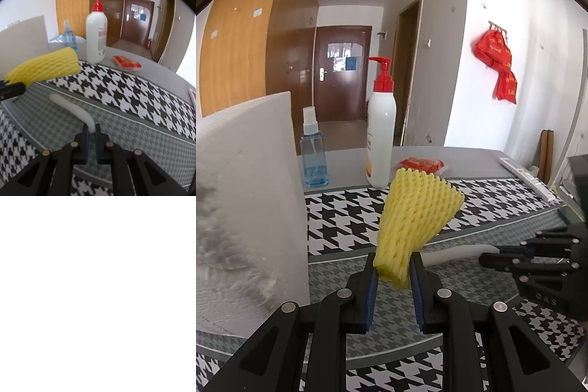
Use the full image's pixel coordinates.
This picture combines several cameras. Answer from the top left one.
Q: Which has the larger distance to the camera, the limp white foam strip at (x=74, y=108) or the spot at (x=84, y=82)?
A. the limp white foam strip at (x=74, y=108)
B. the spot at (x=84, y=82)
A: B
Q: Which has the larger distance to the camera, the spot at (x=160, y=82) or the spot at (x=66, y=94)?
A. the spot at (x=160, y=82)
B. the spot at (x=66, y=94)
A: A
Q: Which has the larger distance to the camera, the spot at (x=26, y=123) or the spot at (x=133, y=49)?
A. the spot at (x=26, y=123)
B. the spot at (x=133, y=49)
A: B
